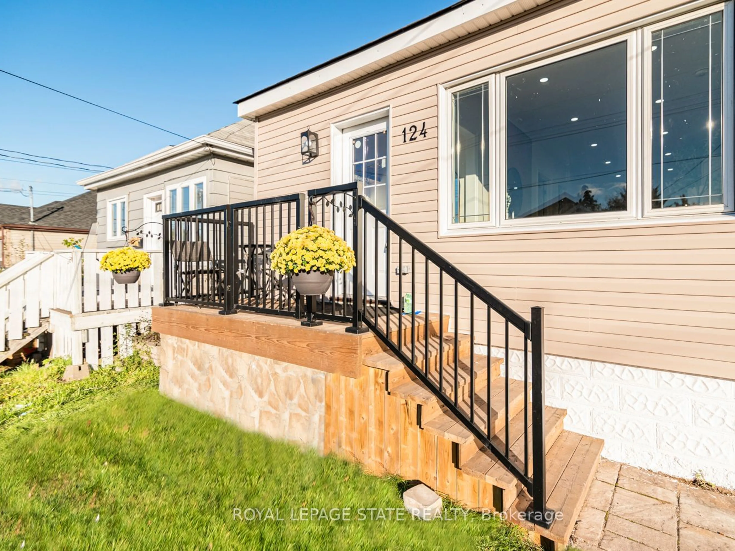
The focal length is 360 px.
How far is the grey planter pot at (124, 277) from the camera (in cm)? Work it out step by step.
Edge pixels: (112, 277), (140, 274)
Real size ≈ 36.2 cm
Apparent size = √((140 - 112)² + (277 - 274)²) = 28 px
Depth = focal length × real size / apparent size = 360 × 36.2 / 28 = 465.4 cm
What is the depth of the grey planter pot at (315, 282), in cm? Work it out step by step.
Edge pixels: (291, 277), (333, 277)
Real size ≈ 30.1 cm
Apparent size = 333 - 291 = 42 px
Depth = focal length × real size / apparent size = 360 × 30.1 / 42 = 258.0 cm
